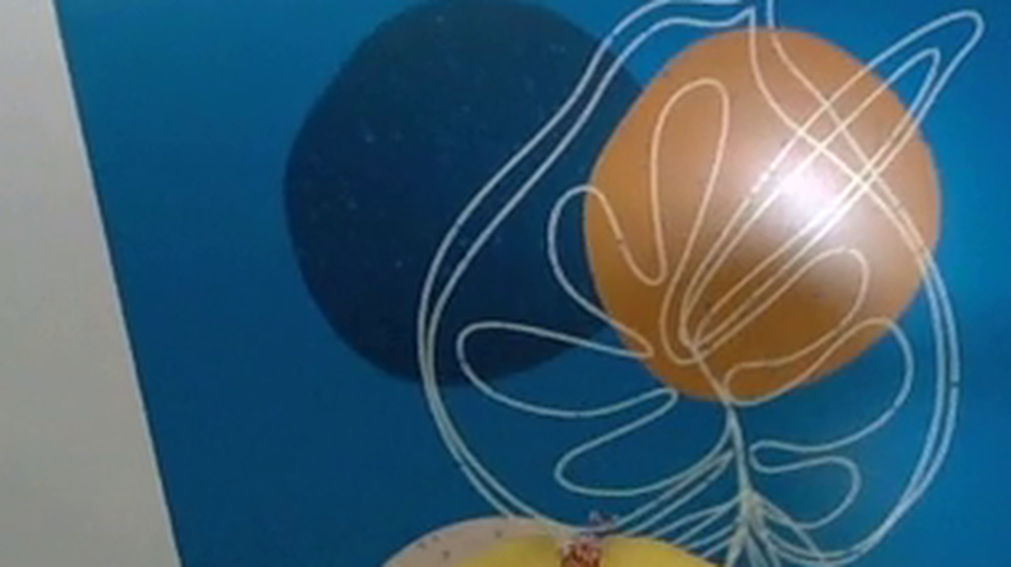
> Please say which way the orange disc must be moved horizontally for it to be centred in this photo. Answer in JSON.
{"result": "left"}
> Does the width of the orange disc exceed 2.5 inches? Answer in JSON.
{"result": true}
